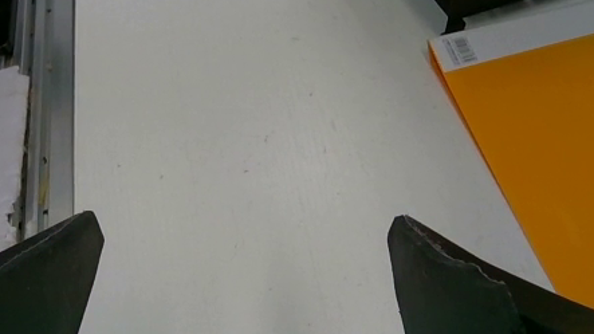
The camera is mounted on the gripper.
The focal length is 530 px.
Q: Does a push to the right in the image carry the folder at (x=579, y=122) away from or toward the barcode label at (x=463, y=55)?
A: away from
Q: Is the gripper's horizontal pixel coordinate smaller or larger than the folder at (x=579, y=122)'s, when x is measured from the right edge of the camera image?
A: larger
